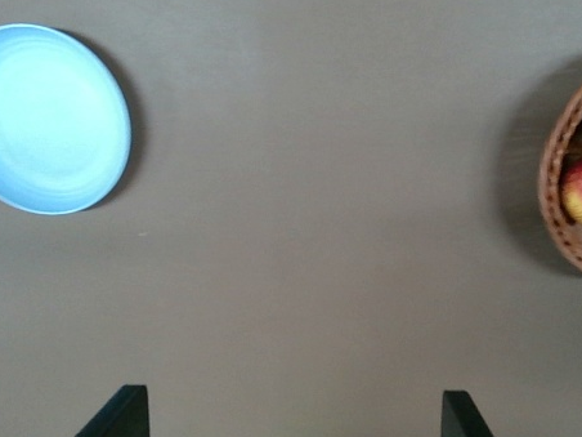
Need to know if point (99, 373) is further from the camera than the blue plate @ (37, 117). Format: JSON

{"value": true}

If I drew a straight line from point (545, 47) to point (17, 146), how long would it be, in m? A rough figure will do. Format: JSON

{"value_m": 0.58}

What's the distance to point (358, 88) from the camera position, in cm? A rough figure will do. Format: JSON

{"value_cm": 52}

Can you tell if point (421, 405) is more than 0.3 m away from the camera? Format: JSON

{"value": true}

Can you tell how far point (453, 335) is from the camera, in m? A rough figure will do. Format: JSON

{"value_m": 0.58}

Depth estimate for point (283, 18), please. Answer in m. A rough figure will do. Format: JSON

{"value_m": 0.51}

